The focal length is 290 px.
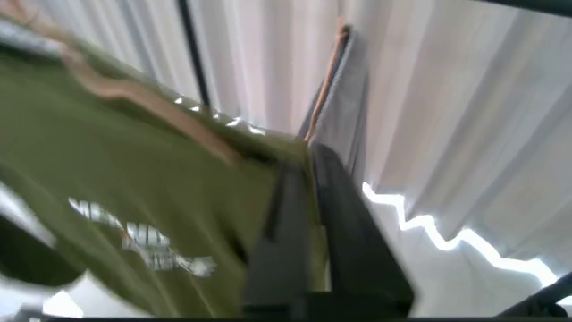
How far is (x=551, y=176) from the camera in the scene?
0.931 m

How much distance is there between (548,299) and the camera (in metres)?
0.420

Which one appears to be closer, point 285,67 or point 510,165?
point 510,165

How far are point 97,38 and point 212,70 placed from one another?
1.093 meters

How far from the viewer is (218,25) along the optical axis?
135.2cm

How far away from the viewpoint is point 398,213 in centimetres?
138.7

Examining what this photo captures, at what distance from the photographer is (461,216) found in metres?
1.222

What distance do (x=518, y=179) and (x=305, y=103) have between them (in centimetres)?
87.9

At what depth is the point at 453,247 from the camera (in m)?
1.266

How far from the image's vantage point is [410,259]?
4.078 feet

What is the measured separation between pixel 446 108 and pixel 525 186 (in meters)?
0.399

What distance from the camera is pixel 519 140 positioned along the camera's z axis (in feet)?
2.978

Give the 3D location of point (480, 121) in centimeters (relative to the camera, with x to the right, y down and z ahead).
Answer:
(63.9, -12.7, 93.9)

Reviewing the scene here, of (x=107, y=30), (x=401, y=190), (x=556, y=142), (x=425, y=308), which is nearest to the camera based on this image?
(x=556, y=142)

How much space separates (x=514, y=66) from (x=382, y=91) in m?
0.397

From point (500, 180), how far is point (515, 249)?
393 mm

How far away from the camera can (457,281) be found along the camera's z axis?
117.7 centimetres

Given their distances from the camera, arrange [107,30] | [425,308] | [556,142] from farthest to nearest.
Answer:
[107,30]
[425,308]
[556,142]

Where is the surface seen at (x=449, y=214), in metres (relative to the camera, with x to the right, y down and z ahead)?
(0.723, 0.237, 1.267)

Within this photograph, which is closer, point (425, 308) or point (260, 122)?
point (425, 308)

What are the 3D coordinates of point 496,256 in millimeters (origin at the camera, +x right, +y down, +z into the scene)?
(909, 412, 1230)

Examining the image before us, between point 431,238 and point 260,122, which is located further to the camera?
point 260,122

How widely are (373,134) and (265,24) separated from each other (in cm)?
63.7
